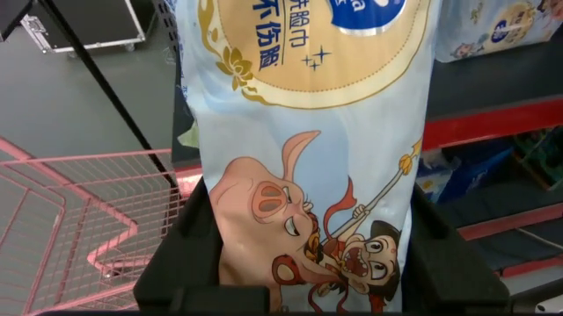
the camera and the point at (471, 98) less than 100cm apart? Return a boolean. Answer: true
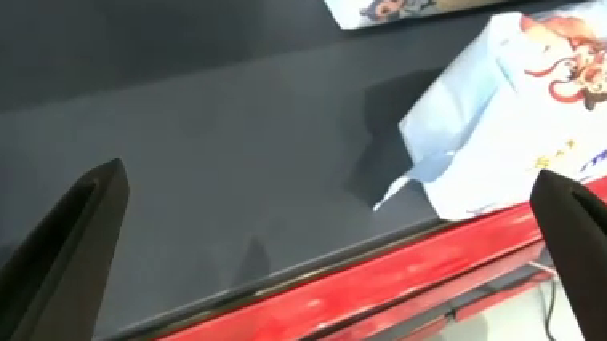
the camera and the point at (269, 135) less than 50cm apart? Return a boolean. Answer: true
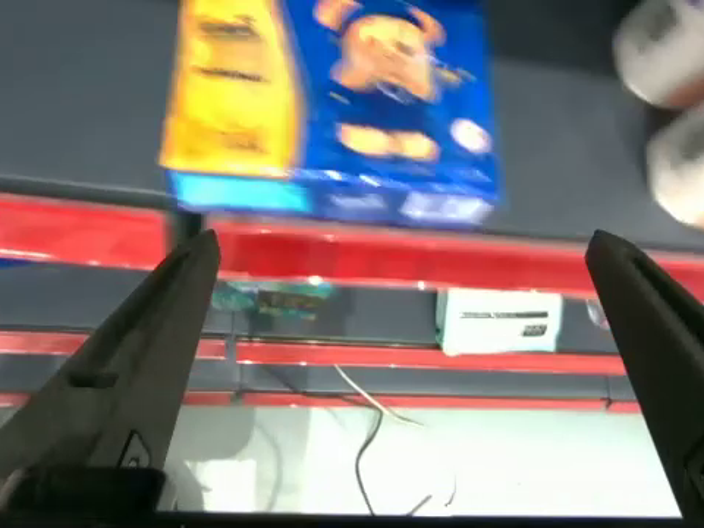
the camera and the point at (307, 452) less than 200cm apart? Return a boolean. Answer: true
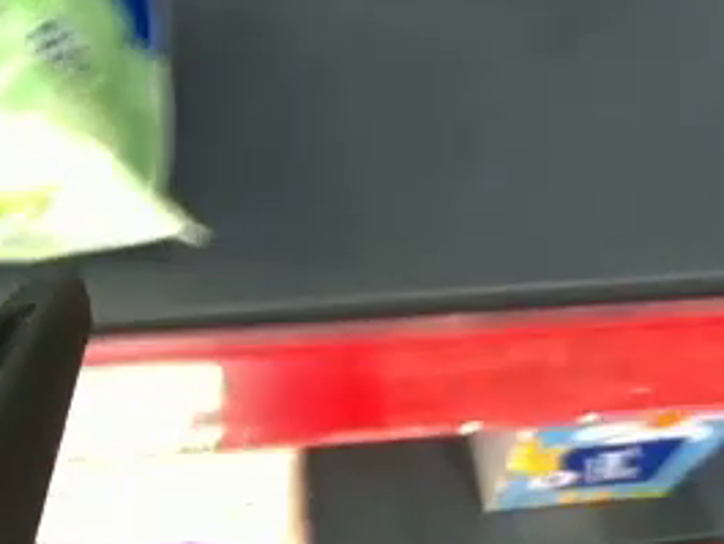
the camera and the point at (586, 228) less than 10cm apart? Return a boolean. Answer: false
